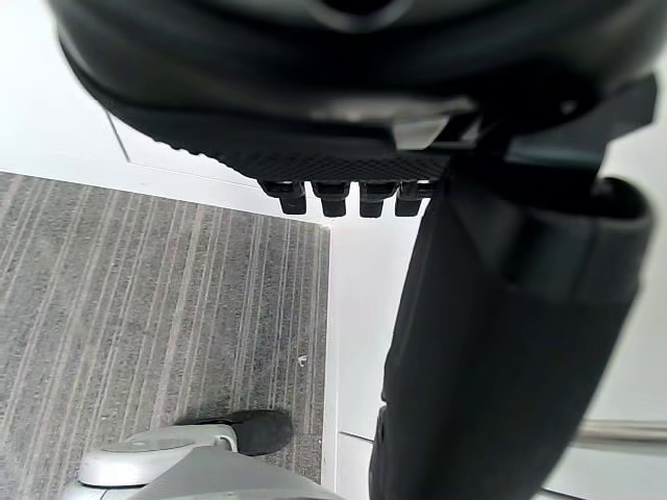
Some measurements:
[request] Is it more than 10 inches from the camera to the floor at (156, 302)?
A) Yes B) No
[reply] A
[request] Is it more than 40 inches from the camera to the point at (142, 393)?
A) Yes B) No
[reply] B
[request] Is it more than 4.3 inches from the camera to the point at (554, 142)?
A) Yes B) No
[reply] B
